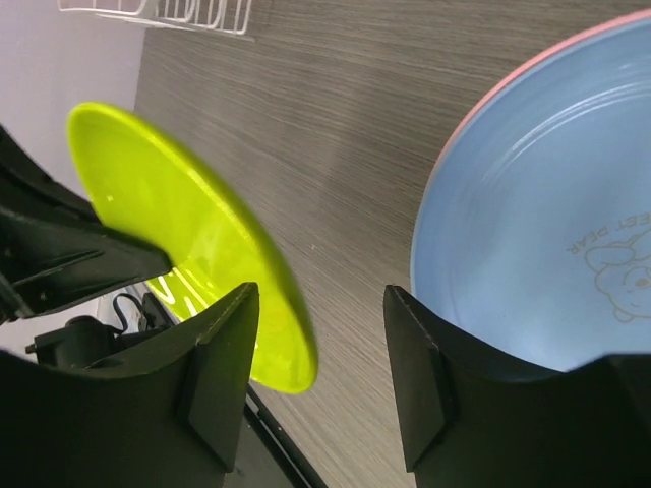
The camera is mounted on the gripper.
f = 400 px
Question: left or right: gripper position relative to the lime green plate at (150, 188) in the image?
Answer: right

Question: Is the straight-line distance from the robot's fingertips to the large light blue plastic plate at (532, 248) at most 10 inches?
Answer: yes

